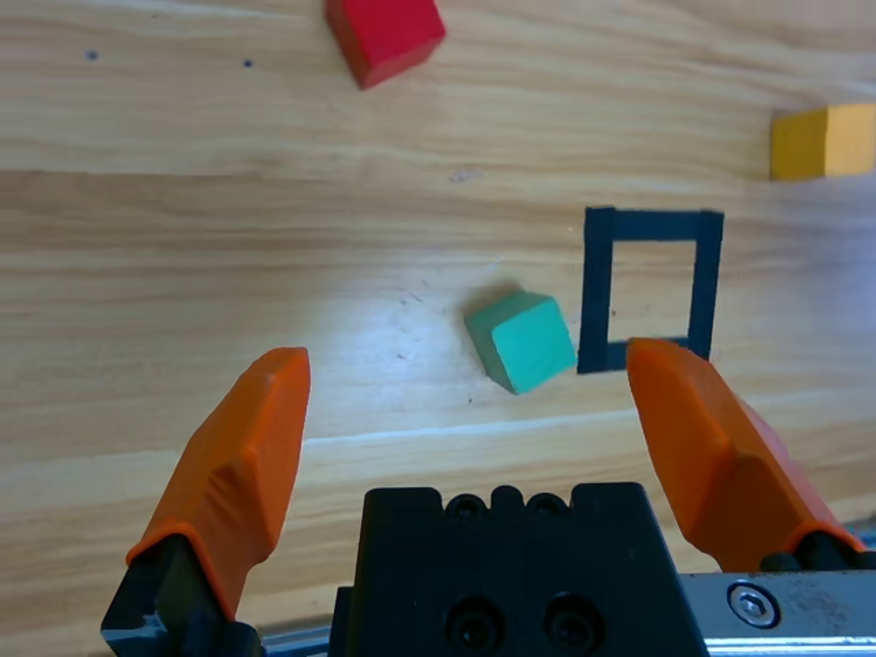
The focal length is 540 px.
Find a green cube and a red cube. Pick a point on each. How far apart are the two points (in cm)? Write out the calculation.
Green cube: pixel (520, 341), depth ≈ 28.0 cm
Red cube: pixel (385, 36), depth ≈ 23.6 cm
Offset across the image ≈ 15.1 cm
Depth offset = 28.0 - 23.6 = 4.4 cm
Straight-line distance = √(offset across the image² + depth offset²) = √(15.1² + 4.4²) = 15.7 cm
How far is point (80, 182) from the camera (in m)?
0.249
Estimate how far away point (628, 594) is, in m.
0.065
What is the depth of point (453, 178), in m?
0.297
